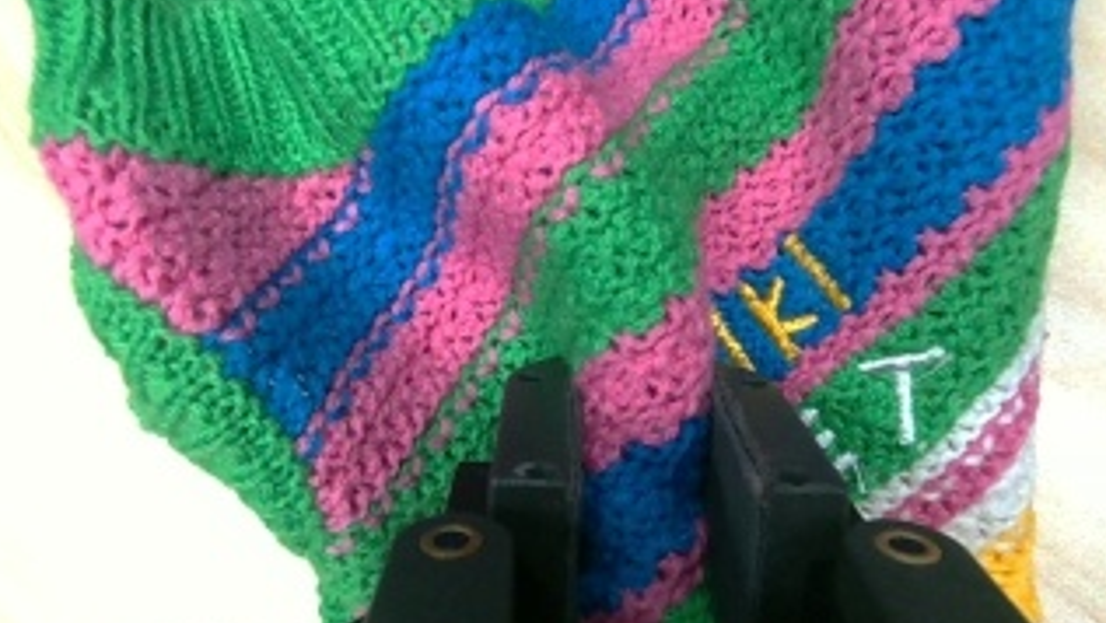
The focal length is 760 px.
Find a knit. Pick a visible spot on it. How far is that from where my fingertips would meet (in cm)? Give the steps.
Where the fingertips would meet: at (619, 408), depth ≈ 11.2 cm
Knit: at (432, 162), depth ≈ 9.8 cm
Forward = object depth − fingertip depth = 9.8 − 11.2 = -1.4 cm
Right of the fingertips ≈ -2.5 cm
Down from the fingertips ≈ -3.2 cm
Distance = √(forward² + right² + down²) = √((-1.4)² + (-2.5)² + (-3.2)²) = 4.3 cm
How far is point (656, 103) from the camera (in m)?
0.098
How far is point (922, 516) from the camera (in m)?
0.087
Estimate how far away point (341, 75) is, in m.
0.105
